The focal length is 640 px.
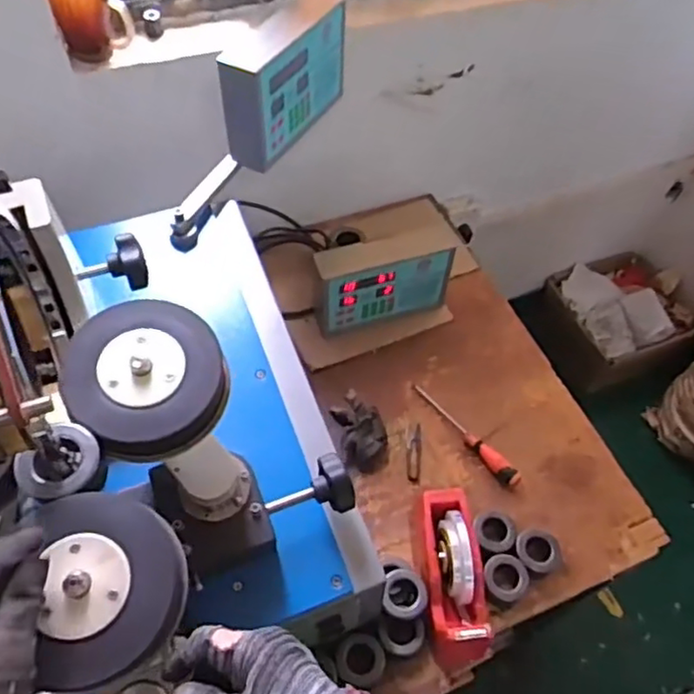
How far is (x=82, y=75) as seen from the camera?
880 millimetres

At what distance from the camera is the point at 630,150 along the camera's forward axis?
4.956ft

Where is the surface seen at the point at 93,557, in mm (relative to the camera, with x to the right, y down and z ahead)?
(-185, 154, 474)

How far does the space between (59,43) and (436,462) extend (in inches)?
30.63

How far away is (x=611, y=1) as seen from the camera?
111.0 cm

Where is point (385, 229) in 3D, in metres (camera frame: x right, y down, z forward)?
(0.070, -0.213, 1.156)

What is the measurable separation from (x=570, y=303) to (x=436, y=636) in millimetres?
1160

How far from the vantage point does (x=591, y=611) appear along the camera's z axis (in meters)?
1.435

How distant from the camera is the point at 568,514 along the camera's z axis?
94.6cm

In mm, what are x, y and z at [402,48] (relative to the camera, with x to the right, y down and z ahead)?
(88, -472, 1005)

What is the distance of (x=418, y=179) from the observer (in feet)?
4.161

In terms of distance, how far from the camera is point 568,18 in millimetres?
1111

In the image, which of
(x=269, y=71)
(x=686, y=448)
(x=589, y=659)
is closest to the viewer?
(x=269, y=71)

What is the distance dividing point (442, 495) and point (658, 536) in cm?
33.2

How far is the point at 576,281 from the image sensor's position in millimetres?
1760

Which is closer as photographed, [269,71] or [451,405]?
[269,71]

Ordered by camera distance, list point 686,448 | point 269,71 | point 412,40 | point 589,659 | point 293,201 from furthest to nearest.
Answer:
point 686,448
point 589,659
point 293,201
point 412,40
point 269,71

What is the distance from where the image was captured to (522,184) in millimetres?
1422

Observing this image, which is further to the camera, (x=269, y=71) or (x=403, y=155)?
(x=403, y=155)

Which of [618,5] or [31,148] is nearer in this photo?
[31,148]

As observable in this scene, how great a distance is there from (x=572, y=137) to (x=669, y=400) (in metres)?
0.734

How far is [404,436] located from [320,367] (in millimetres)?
185

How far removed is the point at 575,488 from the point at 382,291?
429 mm
